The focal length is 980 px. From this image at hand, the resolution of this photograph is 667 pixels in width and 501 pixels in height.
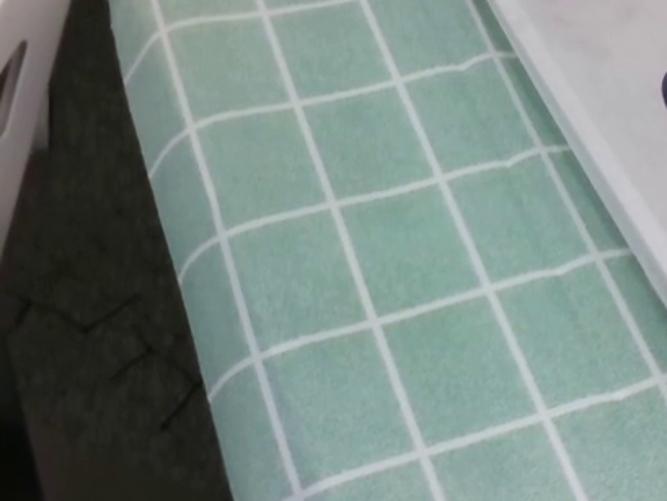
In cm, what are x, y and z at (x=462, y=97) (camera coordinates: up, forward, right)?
(5.6, 36.1, 4.7)

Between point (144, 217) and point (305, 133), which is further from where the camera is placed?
point (144, 217)

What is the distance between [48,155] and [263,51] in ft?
4.044

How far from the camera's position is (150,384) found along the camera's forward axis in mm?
1333

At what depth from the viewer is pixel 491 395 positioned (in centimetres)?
29.6

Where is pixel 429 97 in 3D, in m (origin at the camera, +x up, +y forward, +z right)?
(0.056, 0.362, 0.035)

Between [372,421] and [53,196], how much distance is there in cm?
128.9

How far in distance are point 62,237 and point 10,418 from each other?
48.26 inches

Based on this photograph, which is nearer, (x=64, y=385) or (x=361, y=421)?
(x=361, y=421)

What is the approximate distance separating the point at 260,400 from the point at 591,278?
114mm

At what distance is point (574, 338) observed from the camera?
306 mm

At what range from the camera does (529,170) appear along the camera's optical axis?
0.341m

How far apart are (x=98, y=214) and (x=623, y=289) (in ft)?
4.092

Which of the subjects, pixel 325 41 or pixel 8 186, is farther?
pixel 8 186

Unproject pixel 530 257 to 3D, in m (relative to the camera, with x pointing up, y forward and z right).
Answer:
(-0.002, 0.322, 0.065)

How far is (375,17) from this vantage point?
386 mm

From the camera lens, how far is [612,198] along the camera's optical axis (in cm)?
32.5

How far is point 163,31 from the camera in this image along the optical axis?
391 millimetres

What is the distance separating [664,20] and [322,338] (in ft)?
0.607

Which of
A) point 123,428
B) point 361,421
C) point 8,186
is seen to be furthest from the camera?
point 123,428

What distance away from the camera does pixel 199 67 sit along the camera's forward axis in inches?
14.83

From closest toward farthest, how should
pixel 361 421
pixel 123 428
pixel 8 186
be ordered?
pixel 361 421, pixel 8 186, pixel 123 428

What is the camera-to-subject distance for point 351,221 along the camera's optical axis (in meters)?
0.334
